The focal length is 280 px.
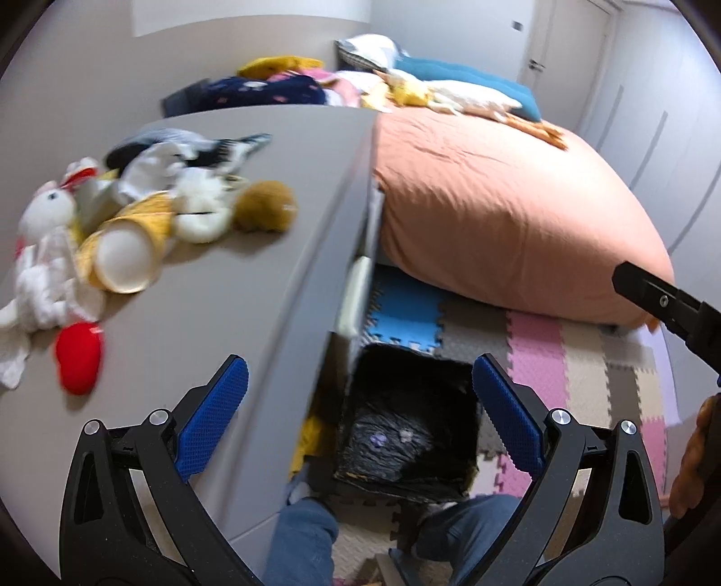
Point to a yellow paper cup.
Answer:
(122, 257)

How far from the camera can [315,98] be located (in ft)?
1.61

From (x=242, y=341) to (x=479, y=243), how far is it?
823 millimetres

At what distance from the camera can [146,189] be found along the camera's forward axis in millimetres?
202

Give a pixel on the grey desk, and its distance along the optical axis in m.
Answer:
(253,280), 0.158 m

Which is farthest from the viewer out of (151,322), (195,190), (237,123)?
(237,123)

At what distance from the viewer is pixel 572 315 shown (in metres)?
0.95

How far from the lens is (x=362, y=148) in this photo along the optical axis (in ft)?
0.92

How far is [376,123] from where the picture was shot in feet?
1.10

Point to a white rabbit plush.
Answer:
(45, 239)

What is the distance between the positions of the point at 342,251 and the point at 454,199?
582mm

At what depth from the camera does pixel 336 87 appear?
28.75 inches

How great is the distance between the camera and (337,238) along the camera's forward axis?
257 mm

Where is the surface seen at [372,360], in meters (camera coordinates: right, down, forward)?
(0.028, 0.198, 0.736)

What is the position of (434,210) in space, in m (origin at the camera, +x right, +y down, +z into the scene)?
(0.210, -0.222, 0.772)

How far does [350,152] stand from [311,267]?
0.15 metres

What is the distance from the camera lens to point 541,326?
99.4cm

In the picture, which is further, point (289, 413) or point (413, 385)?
point (413, 385)

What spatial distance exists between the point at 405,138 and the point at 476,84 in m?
0.91

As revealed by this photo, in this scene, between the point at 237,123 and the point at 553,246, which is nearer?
the point at 237,123

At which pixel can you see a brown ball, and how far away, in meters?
[266,205], 0.161 meters

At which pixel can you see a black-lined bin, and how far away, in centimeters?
(406, 419), 77.0 centimeters
